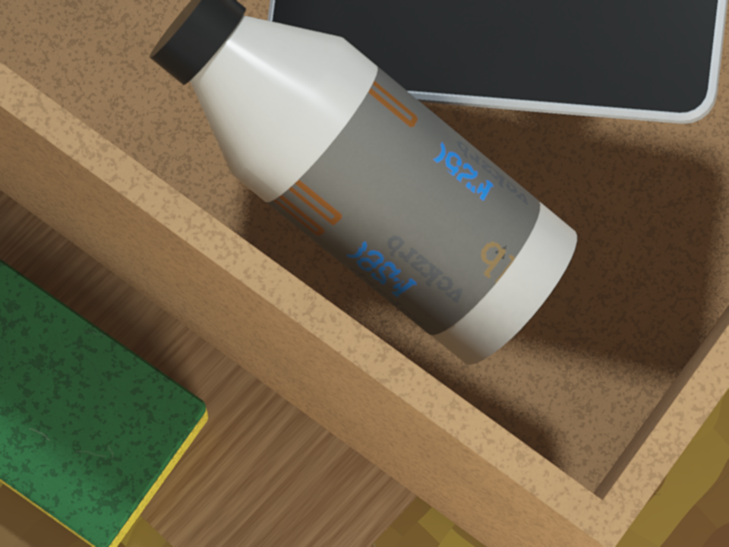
1. For the log: distance between the spot at pixel (427, 371) and the bottle located at (370, 175)? No need to be exact. Use a full sentence.
The straight-line distance between the spot at pixel (427, 371) and the bottle located at (370, 175) is 0.17 meters.
2. Tell me which of the spot at pixel (373, 308) and the bottle located at (370, 175) sits nearer to the lens. Use a full sentence.
Of the bottle located at (370, 175) and the spot at pixel (373, 308), the one nearer the lens is the bottle located at (370, 175).
3. How far would I have to move to get from the spot at pixel (140, 238) to the spot at pixel (480, 109) in a straight line? No need to be exact. Use a full sentence.
The distance of the spot at pixel (140, 238) from the spot at pixel (480, 109) is about 0.18 meters.
4. Can you tell how far the spot at pixel (364, 26) is from the camera? No need to be exact. Use a full sentence.
In camera coordinates, the spot at pixel (364, 26) has a depth of 0.82 meters.
5. Camera distance of the spot at pixel (480, 109)? No need to be exact. Use a full sentence.
Relative to the camera, the spot at pixel (480, 109) sits at a depth of 0.95 meters.
